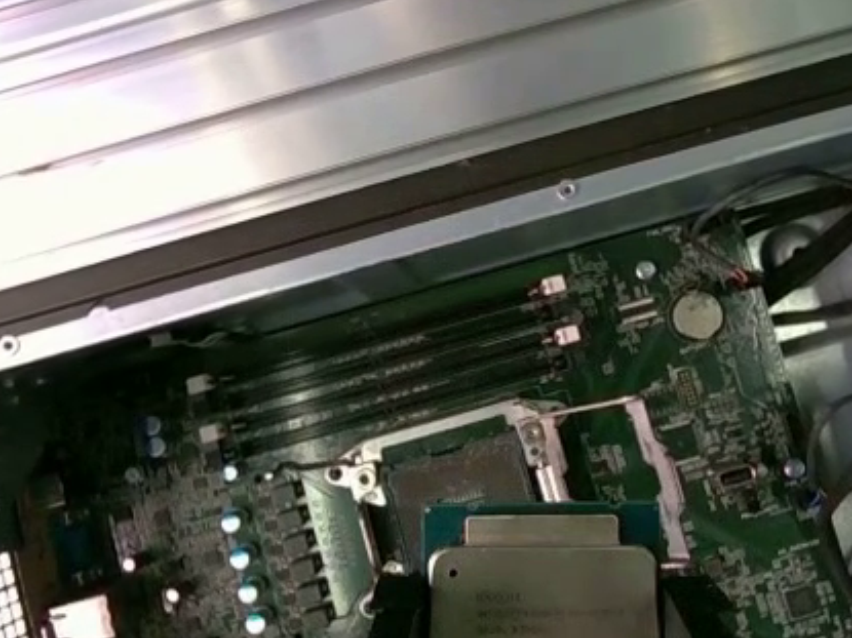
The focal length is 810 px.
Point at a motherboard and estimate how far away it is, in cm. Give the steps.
Position in the image: (278, 464)
Edge pixels: (135, 583), (794, 442)
Span in pixels = √((794 − 135)² + (583 − 442)²) = 674 px
Real span ≈ 27.6 cm
Distance = focal length × real span ÷ span in pixels = 810 × 27.6 ÷ 674 = 33.2 cm
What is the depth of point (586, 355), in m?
0.336
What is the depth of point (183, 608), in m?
0.330
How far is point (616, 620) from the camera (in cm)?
14.7
